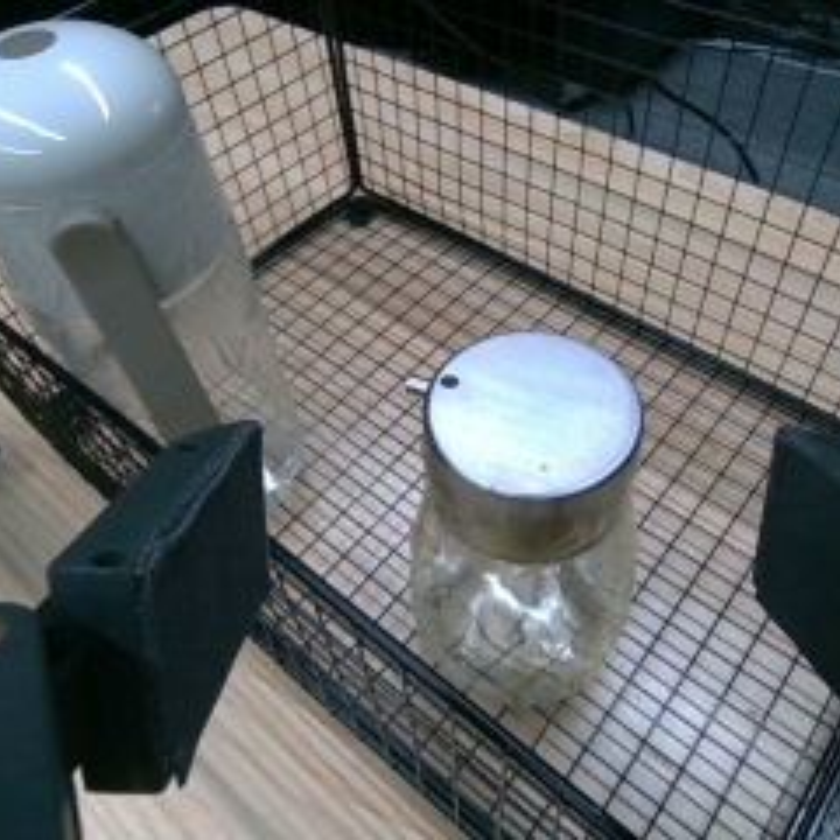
* **the round metal lid at x=533, y=397 width estimate:** 46 mm
* **direct distance the round metal lid at x=533, y=397–the smaller jar at x=523, y=530:** 31 mm
